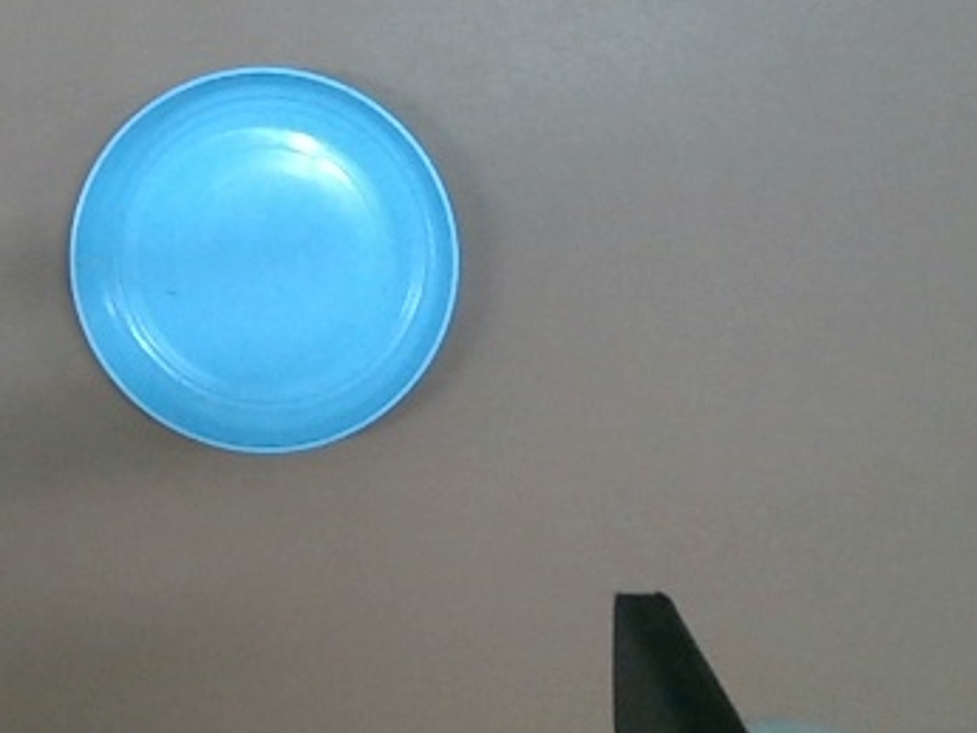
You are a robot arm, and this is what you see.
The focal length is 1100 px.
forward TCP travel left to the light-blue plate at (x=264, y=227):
0.411m
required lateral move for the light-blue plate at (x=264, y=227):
Left
